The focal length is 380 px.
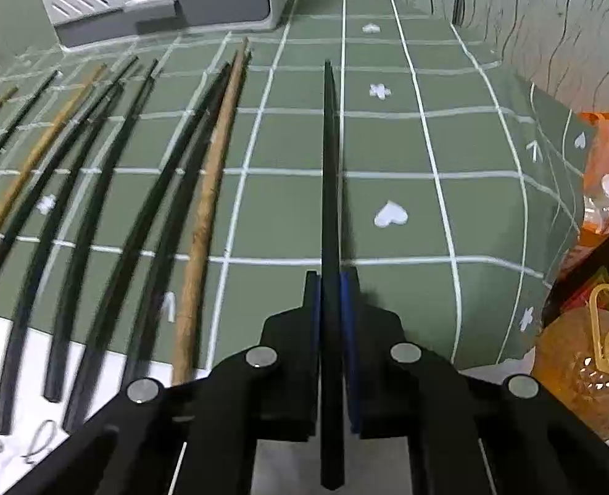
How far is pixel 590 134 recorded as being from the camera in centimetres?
24.1

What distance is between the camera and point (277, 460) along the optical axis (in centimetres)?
11.6

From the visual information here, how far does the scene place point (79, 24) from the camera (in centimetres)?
27.4

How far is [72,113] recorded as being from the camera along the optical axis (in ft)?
0.774

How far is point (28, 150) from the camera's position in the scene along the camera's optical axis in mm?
218

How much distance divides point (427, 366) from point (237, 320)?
87mm

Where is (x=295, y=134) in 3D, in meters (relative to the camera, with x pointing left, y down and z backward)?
(0.005, -0.061, -0.202)

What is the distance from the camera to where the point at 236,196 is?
0.181m

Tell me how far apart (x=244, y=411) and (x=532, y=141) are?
8.47 inches

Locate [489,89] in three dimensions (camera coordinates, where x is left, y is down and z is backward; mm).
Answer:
(-118, -98, -205)

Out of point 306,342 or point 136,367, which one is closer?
point 306,342

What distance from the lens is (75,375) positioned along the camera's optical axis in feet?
0.442

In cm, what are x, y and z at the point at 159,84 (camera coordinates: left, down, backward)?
(10.7, -11.5, -24.3)

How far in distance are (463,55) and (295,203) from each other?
182 millimetres

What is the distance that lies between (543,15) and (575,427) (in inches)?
24.36

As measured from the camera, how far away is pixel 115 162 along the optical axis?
199 millimetres

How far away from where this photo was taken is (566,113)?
0.754 feet

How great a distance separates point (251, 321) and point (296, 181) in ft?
0.240

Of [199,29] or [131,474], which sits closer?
[131,474]

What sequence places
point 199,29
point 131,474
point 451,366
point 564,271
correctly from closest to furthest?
1. point 131,474
2. point 451,366
3. point 199,29
4. point 564,271

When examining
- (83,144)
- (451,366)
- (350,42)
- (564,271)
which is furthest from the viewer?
(564,271)

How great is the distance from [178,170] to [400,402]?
0.541 feet

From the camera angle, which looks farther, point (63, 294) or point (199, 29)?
point (199, 29)
